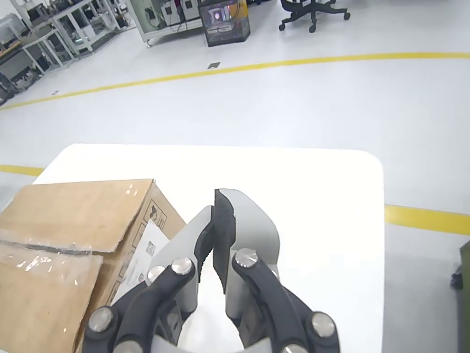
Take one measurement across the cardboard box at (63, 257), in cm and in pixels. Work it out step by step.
Real size ≈ 24.5 cm
Edge pixels: (0, 348), (117, 181)
Size in the image = sqrt((117 - 0)^2 + (348 - 181)^2) = 204 px
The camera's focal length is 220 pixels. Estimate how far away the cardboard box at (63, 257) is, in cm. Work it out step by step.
Distance = focal length * real size / size in the image = 220 * 24.5 / 204 = 26.4 cm
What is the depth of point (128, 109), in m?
2.28
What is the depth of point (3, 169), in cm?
229.0
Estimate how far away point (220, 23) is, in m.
2.46
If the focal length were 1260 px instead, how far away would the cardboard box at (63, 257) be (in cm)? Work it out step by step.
Distance = focal length * real size / size in the image = 1260 * 24.5 / 204 = 151.3 cm
